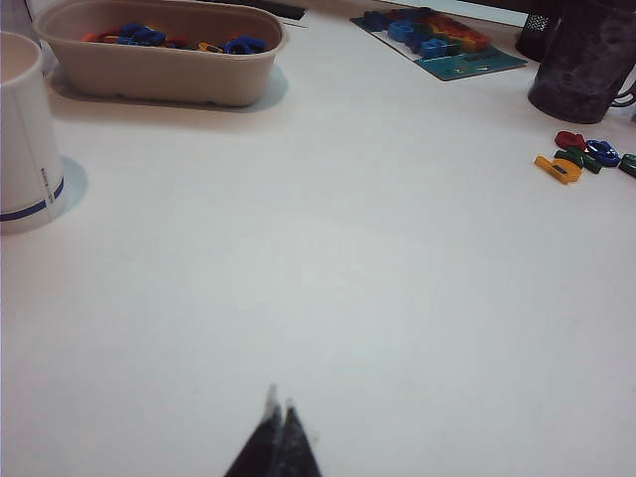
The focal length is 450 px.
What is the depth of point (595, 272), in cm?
27.4
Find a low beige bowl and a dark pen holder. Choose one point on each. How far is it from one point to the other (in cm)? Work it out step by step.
Low beige bowl: at (158, 60), depth: about 32.6 cm
Dark pen holder: at (586, 60), depth: about 38.6 cm
Gap in the image plane: about 34.3 cm
Depth gap = 38.6 - 32.6 = 6.0 cm
Total distance = sqrt(gap in the image plane^2 + depth gap^2) = sqrt(34.3^2 + 6.0^2) = 34.8 cm
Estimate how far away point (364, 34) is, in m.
0.525
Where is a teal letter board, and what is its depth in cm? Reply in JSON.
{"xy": [442, 35], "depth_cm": 51.6}
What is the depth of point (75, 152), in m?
0.302
